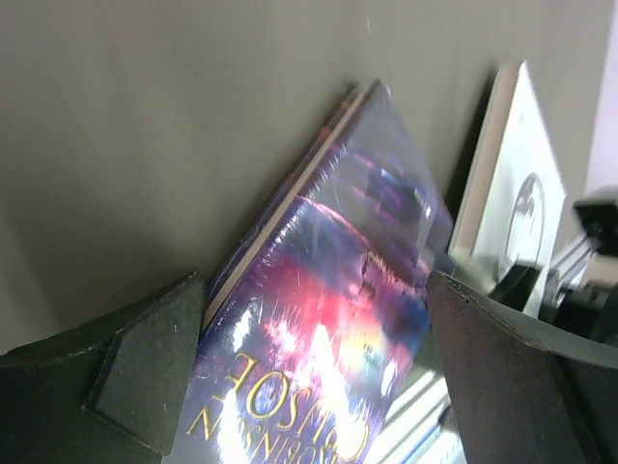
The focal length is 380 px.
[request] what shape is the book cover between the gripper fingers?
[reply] It's rectangular.
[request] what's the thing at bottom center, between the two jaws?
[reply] a glossy book
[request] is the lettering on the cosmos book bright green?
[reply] No, the lettering is gold.
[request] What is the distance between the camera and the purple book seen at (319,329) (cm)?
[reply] 17.7 centimeters.
